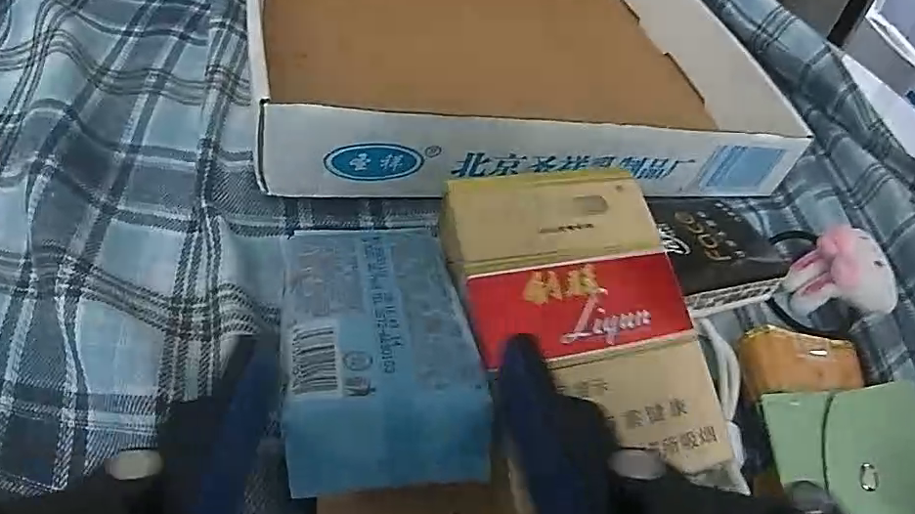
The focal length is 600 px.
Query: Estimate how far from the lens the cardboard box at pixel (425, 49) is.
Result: Looks like 27.5 cm.
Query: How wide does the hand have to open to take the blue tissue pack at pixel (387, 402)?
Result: It's about 4.0 cm across.
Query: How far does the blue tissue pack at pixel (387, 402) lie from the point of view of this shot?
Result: 10.7 cm, roughly.
